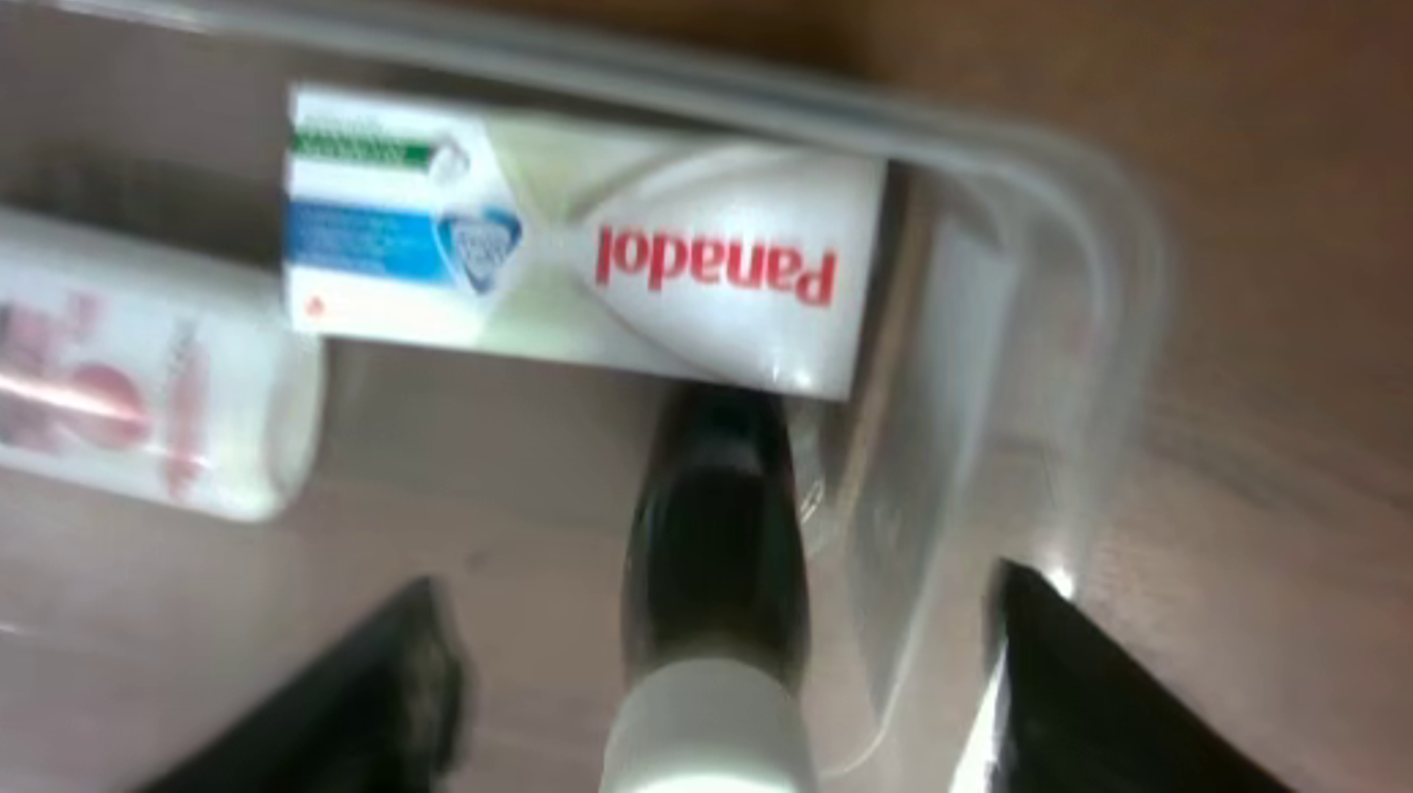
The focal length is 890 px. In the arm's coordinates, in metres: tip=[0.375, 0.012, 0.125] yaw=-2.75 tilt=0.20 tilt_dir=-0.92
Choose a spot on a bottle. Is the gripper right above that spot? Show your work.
Bottle: at (75, 354)
Going straight down, the gripper lands at: (709, 363)
Offset right in the picture ≈ -0.143 m
Offset up in the picture ≈ -0.003 m
Picture right, in the arm's axes = (cos(yaw), sin(yaw)) = (cos(-2.75), sin(-2.75)) = (-0.924, -0.382)
Picture up, in the arm's axes = (-sin(yaw), cos(yaw)) = (0.382, -0.924)
Move = offset right × picture right + offset up × picture up = -0.143 × (-0.924, -0.382) + (-0.003) × (0.382, -0.924) = (0.131, 0.057) m
Goal = tip + move = (0.375, 0.012) + (0.131, 0.057) = (0.506, 0.069) m
Length of the move = √(0.131² + 0.057²) = 0.143 m
Lined up (within 0.02 m)? 0.143 ≥ 0.02, so no
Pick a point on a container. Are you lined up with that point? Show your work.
Container: at (64, 624)
Going straight down, the gripper lands at: (709, 363)
Offset right in the picture ≈ -0.191 m
Offset up in the picture ≈ -0.099 m
Picture right, in the arm's axes = (cos(yaw), sin(yaw)) = (cos(-2.75), sin(-2.75)) = (-0.924, -0.382)
Picture up, in the arm's axes = (-sin(yaw), cos(yaw)) = (0.382, -0.924)
Move = offset right × picture right + offset up × picture up = -0.191 × (-0.924, -0.382) + (-0.099) × (0.382, -0.924) = (0.139, 0.164) m
Goal = tip + move = (0.375, 0.012) + (0.139, 0.164) = (0.514, 0.176) m
Length of the move = √(0.139² + 0.164²) = 0.215 m
Lined up (within 0.02 m)? 0.215 ≥ 0.02, so no
